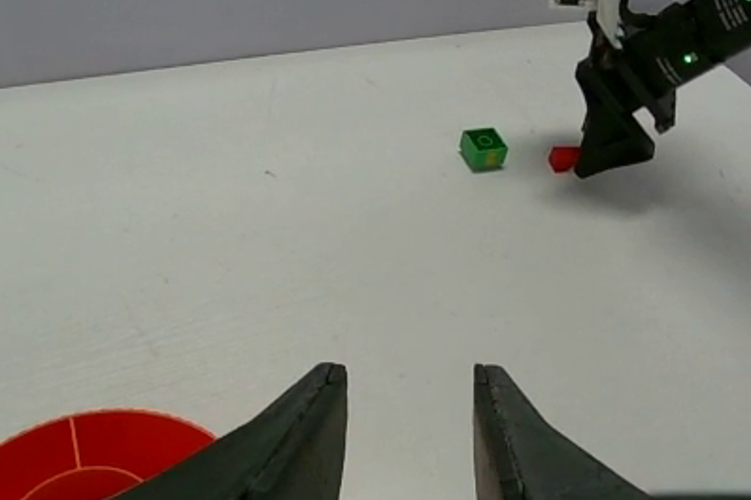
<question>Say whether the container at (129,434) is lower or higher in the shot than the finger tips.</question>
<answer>In the shot, the container at (129,434) appears lower than the finger tips.</answer>
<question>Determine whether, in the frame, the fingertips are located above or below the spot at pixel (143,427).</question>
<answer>In the frame, the fingertips are above the spot at pixel (143,427).</answer>
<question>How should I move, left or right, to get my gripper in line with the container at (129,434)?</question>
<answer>Left!</answer>
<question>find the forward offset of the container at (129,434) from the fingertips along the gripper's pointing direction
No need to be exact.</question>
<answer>Something like 0.09 m.</answer>
